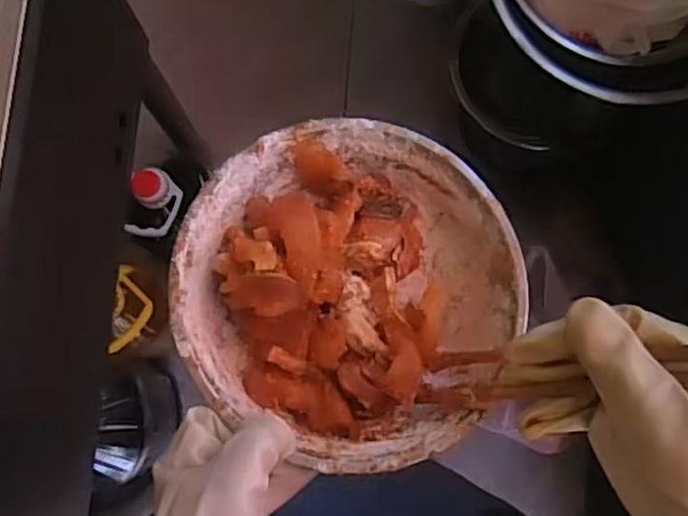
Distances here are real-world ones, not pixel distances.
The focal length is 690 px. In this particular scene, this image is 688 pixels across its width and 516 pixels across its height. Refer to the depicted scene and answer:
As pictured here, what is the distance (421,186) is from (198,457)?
0.214 metres

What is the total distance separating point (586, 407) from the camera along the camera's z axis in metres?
0.350

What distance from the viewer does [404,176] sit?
1.474 feet

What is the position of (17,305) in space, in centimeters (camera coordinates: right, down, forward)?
(-33.5, 4.9, 71.9)

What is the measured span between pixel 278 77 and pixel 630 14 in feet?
2.521

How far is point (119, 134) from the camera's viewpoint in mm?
820

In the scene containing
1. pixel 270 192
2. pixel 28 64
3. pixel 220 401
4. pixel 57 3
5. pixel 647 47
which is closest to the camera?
pixel 220 401

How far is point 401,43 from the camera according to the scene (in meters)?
1.332

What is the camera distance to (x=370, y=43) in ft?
4.359

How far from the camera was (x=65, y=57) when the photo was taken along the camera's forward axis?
71.9 cm

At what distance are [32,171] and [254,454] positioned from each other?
19.63 inches

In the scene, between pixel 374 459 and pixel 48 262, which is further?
pixel 48 262

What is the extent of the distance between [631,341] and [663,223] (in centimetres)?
77.7

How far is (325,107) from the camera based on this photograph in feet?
4.468

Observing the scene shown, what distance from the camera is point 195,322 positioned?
0.394 m

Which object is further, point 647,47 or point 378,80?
point 378,80

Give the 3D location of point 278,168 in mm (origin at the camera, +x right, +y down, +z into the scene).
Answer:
(-41, -55, 429)

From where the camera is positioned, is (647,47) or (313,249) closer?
(313,249)

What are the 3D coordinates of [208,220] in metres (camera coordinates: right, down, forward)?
(-0.079, -0.022, 0.406)

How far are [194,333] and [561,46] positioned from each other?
2.019 feet

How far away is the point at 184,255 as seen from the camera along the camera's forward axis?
0.392 meters

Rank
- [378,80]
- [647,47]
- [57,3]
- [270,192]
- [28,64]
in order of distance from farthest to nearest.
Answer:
[378,80] → [647,47] → [57,3] → [28,64] → [270,192]

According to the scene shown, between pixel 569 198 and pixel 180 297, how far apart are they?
85.1cm
